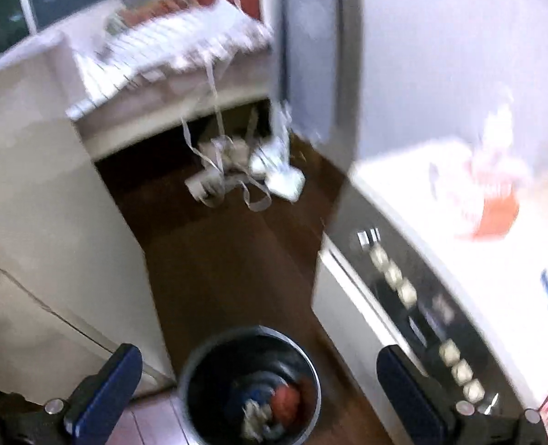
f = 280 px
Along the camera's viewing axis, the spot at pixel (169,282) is 80.5 centimetres out.
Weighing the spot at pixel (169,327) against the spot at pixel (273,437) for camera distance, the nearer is the spot at pixel (273,437).
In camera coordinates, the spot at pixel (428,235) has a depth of 31.5 centimetres.
